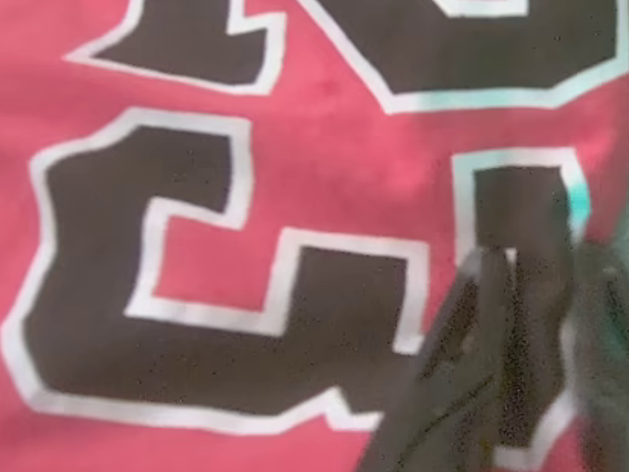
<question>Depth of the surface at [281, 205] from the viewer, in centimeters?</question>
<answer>9.9 centimeters</answer>
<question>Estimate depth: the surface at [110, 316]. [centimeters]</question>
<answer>9.9 centimeters</answer>
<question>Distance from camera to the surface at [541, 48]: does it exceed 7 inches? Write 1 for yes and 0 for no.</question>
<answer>0</answer>
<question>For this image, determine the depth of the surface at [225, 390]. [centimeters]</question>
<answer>9.4 centimeters</answer>
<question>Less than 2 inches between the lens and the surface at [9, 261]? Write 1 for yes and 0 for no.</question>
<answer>0</answer>
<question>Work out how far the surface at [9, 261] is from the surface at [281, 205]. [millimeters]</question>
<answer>36 millimeters</answer>
